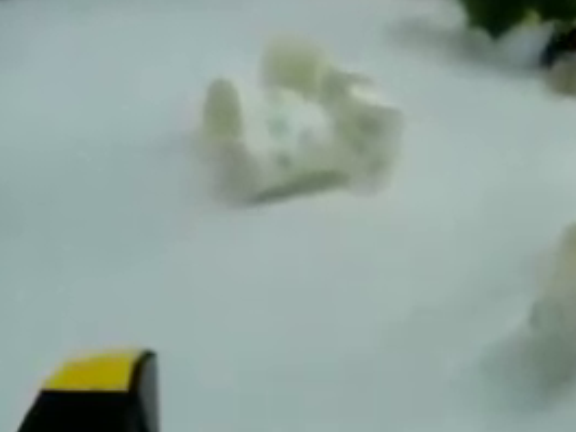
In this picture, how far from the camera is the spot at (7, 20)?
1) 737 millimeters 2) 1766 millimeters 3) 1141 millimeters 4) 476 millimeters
1) 737 millimeters
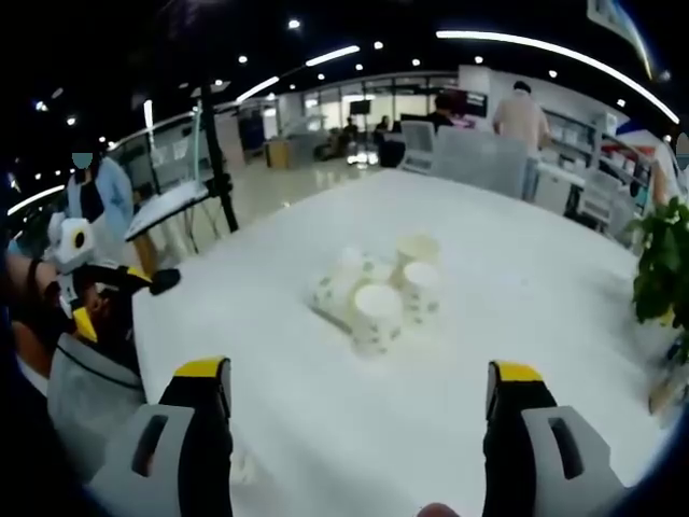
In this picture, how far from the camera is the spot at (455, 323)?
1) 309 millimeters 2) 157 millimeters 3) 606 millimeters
1) 309 millimeters
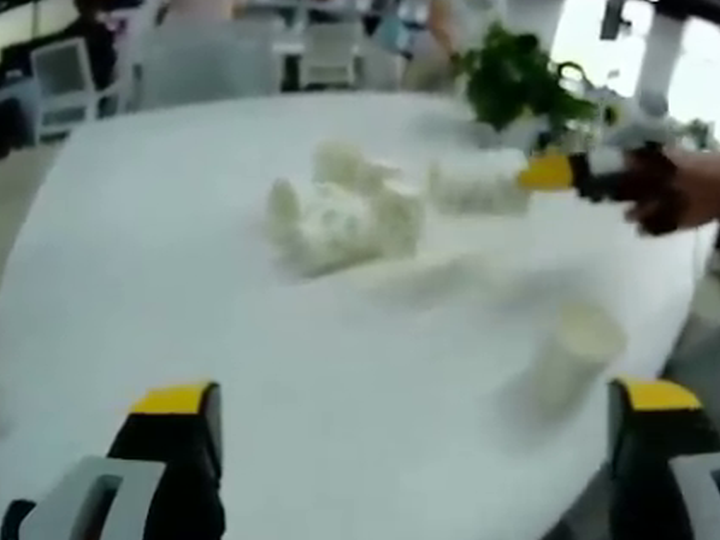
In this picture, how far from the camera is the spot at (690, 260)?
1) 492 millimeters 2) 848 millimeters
1) 492 millimeters
